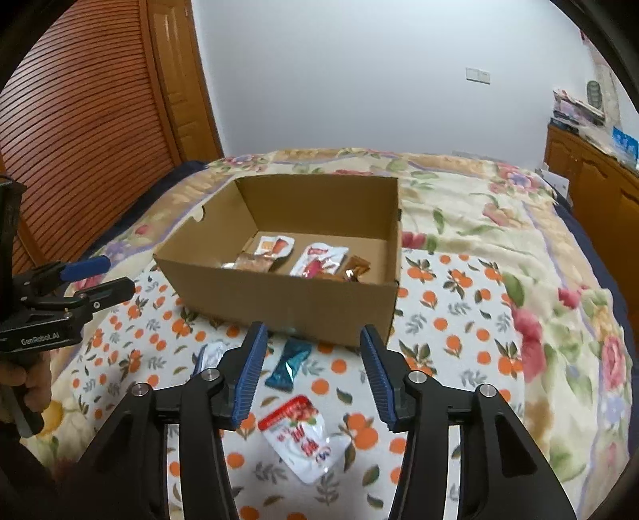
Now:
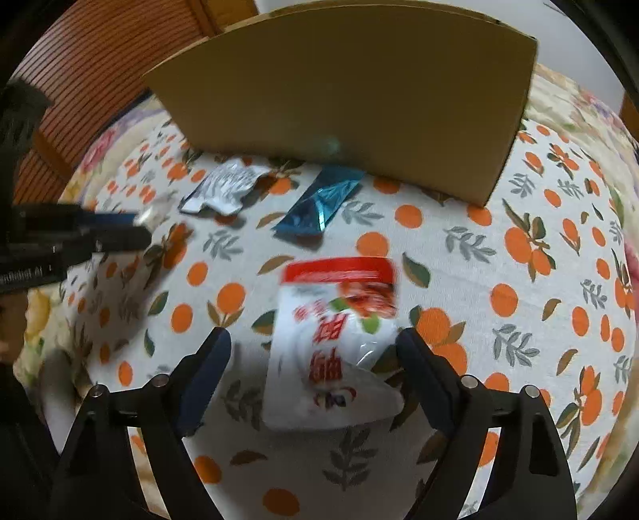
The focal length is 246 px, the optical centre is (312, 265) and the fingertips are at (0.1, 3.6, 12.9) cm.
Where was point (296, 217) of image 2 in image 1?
[276, 375]
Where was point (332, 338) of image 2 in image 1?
[302, 436]
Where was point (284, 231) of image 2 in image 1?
[272, 383]
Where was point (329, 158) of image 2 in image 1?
[290, 334]
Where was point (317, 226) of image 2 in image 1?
[289, 381]
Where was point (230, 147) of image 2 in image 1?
[222, 317]
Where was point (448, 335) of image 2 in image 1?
[365, 424]
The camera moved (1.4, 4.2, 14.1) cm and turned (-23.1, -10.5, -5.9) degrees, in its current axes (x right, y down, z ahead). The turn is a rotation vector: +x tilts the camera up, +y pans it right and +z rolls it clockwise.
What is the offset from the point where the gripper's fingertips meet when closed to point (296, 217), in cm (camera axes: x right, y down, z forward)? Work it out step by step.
Match in image 1: (276, 375)
Lens distortion: too large to triangulate
Depth by eye: about 15.1 cm
Right of the camera = (x - centre x) * depth / focal length = (296 - 312) * 15.1 / 246 = -1.0 cm
Down from the camera = (y - centre y) * depth / focal length = (217 - 265) * 15.1 / 246 = -2.9 cm
Offset = (right, down, depth) - fingertips = (-1.0, -2.9, 15.1) - (0.1, 3.6, 12.9) = (-1.1, -6.5, 2.2) cm
Between the fingers? no
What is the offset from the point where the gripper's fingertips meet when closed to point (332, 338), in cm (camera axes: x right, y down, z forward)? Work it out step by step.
Match in image 1: (302, 436)
Lens distortion: too large to triangulate
Depth by eye: about 10.8 cm
Right of the camera = (x - centre x) * depth / focal length = (332 - 312) * 10.8 / 246 = 0.9 cm
Down from the camera = (y - centre y) * depth / focal length = (338 - 265) * 10.8 / 246 = 3.2 cm
Offset = (right, down, depth) - fingertips = (0.9, 3.2, 10.8) - (0.1, 3.6, 12.9) = (0.8, -0.4, -2.1) cm
Between the fingers? yes
